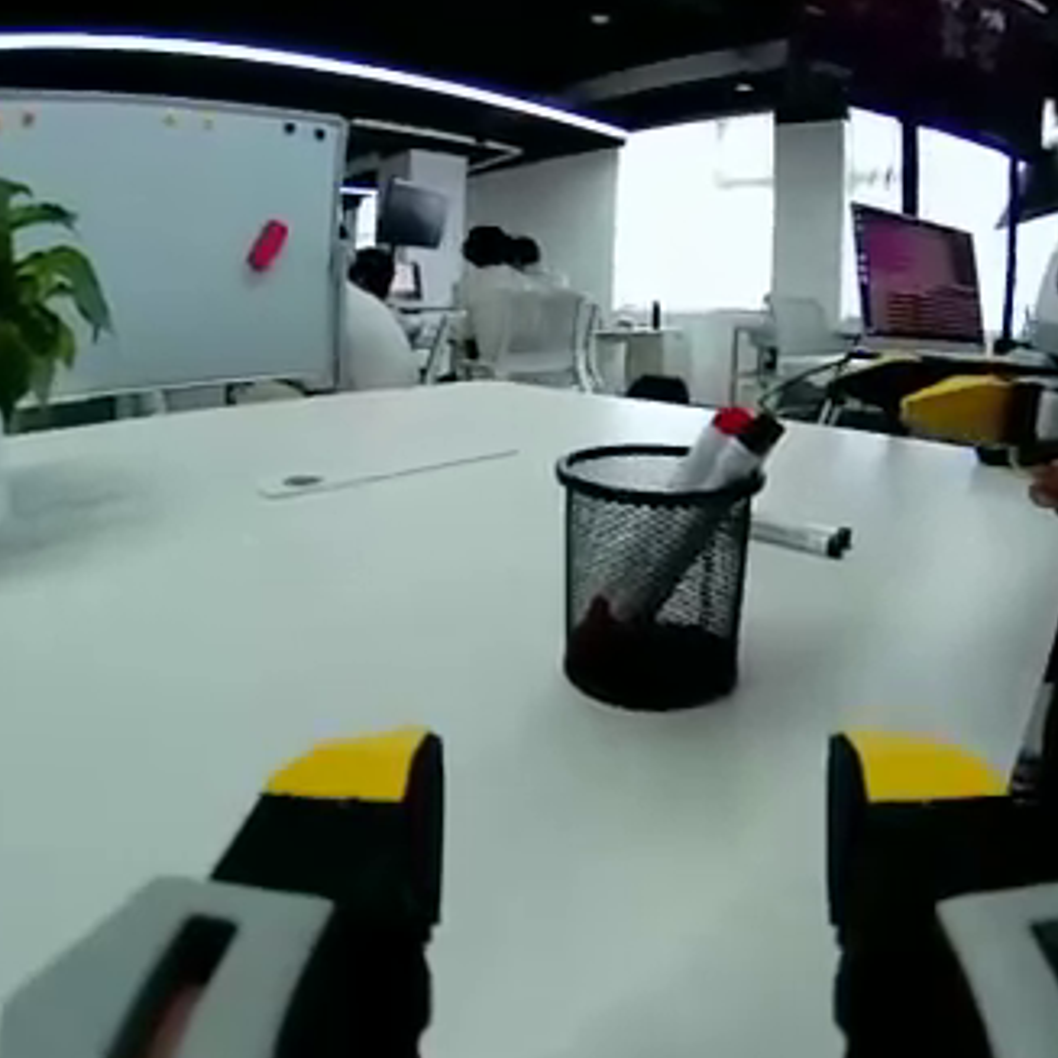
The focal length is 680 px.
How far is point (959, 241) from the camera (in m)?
1.156
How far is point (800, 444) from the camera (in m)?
0.854
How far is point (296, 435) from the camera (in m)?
0.832
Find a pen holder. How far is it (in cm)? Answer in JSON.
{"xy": [655, 554], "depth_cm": 26.1}
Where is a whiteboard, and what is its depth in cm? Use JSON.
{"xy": [173, 182], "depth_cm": 108.2}
